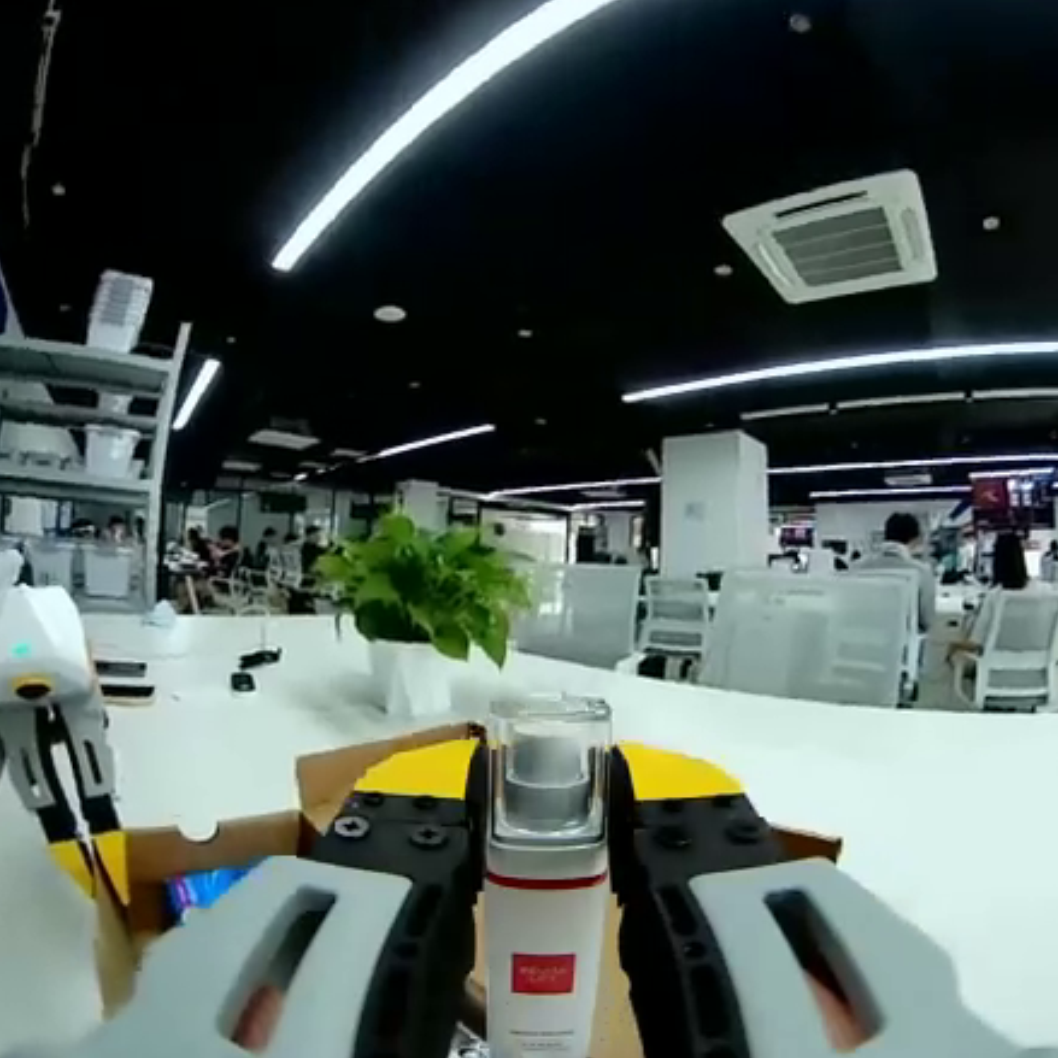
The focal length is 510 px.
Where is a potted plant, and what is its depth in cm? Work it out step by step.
Location: (427, 594)
Edge pixels: (387, 517), (462, 658)
Size in pixels = sqrt((462 - 387)**2 + (658 - 517)**2) = 160 px
True size ~ 25.0 cm
Distance = focal length * true size / size in pixels = 510 * 25.0 / 160 = 79.7 cm
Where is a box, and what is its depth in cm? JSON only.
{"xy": [160, 856], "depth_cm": 19.7}
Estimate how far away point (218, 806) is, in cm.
38.3
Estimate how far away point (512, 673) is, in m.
1.128
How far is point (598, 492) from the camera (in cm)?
561.1
